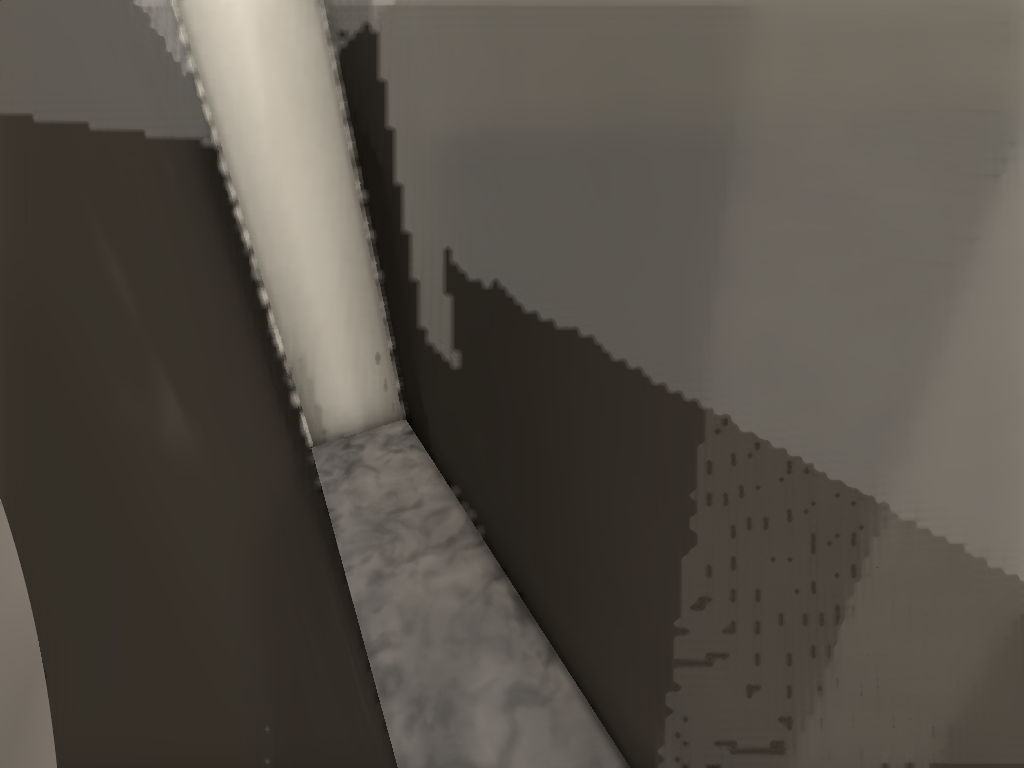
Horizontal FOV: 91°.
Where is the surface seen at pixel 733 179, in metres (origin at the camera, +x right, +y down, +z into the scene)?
(0.046, -0.043, 0.105)

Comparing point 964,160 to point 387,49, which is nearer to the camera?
point 964,160

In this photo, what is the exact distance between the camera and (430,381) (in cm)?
39.7

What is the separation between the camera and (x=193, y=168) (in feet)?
0.357

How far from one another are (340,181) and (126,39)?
398 millimetres

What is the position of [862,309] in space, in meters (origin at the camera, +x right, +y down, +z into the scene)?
(0.062, -0.013, 0.089)

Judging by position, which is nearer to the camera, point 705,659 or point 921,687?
point 921,687

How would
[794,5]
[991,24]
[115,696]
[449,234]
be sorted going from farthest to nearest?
[449,234] > [794,5] > [991,24] > [115,696]

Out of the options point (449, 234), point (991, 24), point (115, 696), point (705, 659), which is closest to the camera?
point (115, 696)

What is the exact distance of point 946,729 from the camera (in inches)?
3.76

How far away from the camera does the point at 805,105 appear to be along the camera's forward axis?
0.088 metres

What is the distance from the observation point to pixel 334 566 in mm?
217

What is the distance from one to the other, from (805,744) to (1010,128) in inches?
5.66

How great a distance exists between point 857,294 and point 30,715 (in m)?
0.114

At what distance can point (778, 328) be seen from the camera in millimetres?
105

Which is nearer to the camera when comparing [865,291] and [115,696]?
[115,696]

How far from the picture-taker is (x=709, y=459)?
0.134m

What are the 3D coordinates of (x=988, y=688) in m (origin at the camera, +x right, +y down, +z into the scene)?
(0.083, 0.053, 0.087)

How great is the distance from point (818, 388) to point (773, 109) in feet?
0.177

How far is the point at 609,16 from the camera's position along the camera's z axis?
123 millimetres

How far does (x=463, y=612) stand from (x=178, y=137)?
303 millimetres

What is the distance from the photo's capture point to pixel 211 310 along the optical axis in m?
0.069

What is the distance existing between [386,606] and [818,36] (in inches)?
13.83
